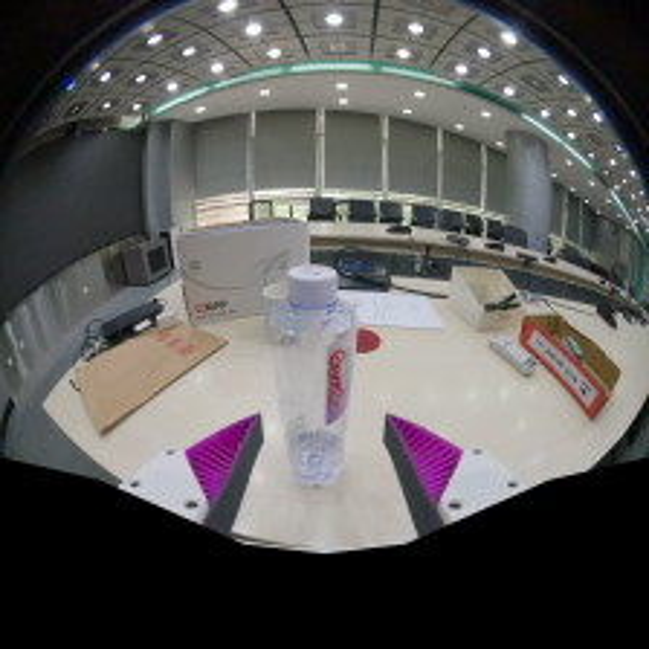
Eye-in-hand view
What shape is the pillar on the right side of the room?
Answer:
The pillar is round, like a cylinder.
Quick check: how far is the spot at 311,360 from the pale bench at 493,421 in m? Answer in JSON.
Answer:
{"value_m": 0.34}
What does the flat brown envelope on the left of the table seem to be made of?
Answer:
Brown paper
The pale bench at 493,421 and the spot at 430,149: which one is nearer to the camera? Answer in JSON.
Answer:
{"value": "pale bench at 493,421"}
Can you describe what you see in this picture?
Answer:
A clear bottle with a pale cap stands on a light-coloured table between your two gripper fingers, with boxes, an envelope and papers around it in a large meeting room.
